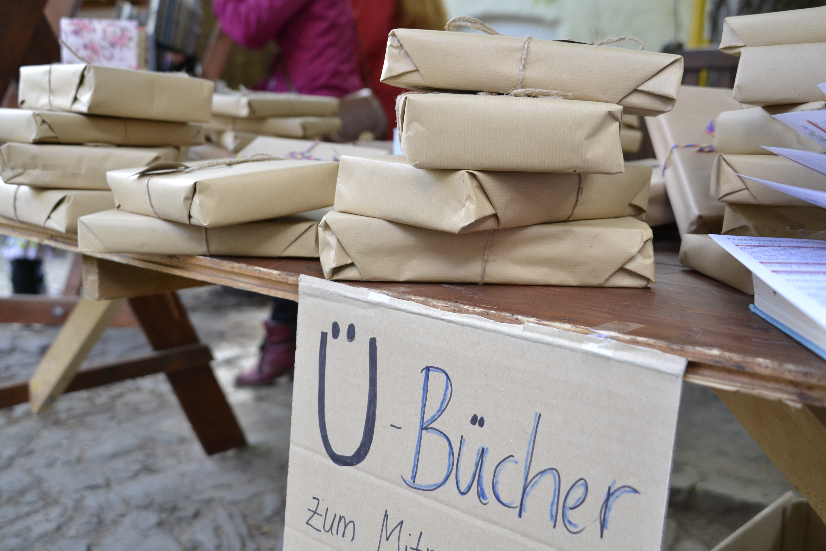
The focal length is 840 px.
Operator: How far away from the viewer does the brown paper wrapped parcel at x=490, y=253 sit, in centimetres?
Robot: About 59.0 cm
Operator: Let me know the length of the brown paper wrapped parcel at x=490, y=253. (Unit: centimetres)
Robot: About 23.2 cm
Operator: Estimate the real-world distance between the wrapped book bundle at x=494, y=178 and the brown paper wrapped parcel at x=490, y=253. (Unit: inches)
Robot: About 2.6 in
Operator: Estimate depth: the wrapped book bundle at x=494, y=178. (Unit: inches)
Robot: About 21.3 in
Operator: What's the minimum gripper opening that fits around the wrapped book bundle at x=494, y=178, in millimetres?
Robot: About 165 mm
